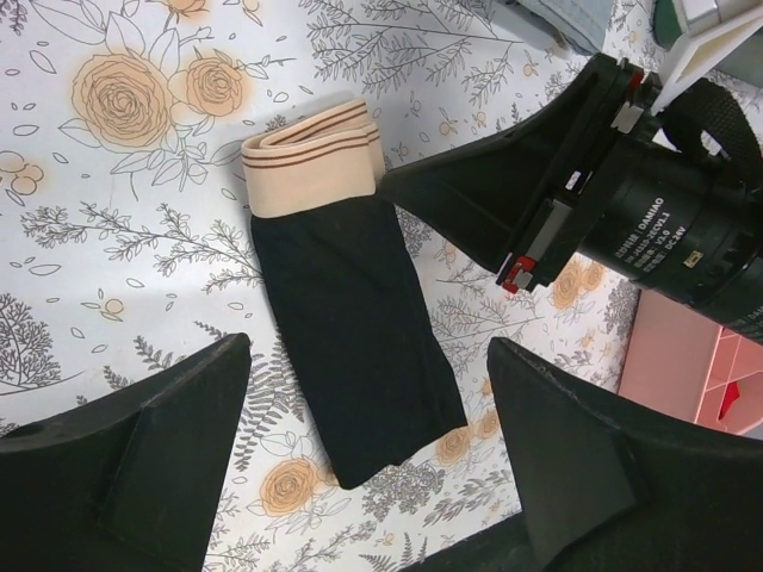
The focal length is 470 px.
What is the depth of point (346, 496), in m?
0.331
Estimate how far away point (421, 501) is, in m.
0.379
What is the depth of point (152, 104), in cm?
20.9
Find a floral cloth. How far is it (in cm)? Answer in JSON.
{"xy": [134, 98], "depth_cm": 20.4}
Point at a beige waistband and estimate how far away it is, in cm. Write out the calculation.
Position in the image: (324, 160)
Edges: (303, 120), (323, 204)
Apparent size = √((323 - 303)² + (204 - 120)²) = 86 px
Actual size ≈ 4.2 cm
Distance from the camera = focal length · actual size / apparent size = 470 · 4.2 / 86 = 23.0 cm
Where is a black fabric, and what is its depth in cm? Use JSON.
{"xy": [372, 368], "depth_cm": 29.6}
